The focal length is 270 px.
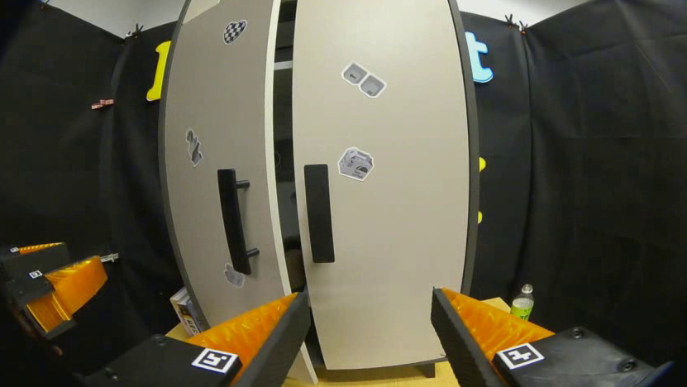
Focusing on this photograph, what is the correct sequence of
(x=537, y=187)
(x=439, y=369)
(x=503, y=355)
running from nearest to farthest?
(x=503, y=355) → (x=439, y=369) → (x=537, y=187)

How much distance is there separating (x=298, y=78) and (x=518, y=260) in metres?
1.268

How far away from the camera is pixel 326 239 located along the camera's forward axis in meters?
0.355

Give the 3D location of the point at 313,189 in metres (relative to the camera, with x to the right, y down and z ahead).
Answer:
(-0.039, -0.005, 0.346)

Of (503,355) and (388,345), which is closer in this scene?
(503,355)

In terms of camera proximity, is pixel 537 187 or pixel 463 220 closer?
pixel 463 220

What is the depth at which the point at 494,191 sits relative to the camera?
979 millimetres

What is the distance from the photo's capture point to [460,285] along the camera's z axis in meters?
0.389

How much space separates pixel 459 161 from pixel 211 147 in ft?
1.129

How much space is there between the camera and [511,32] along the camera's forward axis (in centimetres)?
87.8

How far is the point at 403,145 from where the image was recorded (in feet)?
1.146

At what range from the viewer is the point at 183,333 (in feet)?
1.801

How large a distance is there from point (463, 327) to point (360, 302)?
0.320 metres

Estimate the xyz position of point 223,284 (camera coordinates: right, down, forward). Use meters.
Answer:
(-0.185, 0.160, 0.355)

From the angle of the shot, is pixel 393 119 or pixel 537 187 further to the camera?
pixel 537 187

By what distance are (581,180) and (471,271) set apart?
759mm

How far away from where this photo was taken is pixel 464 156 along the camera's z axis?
35.3 cm

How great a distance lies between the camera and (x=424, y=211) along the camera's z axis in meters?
0.365

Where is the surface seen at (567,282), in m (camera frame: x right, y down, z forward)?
(0.897, 0.439, 0.735)

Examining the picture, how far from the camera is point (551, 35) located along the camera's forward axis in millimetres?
665

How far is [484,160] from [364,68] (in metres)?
0.829

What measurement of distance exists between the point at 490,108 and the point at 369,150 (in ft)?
2.886

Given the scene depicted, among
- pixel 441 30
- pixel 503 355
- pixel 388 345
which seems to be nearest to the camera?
pixel 503 355
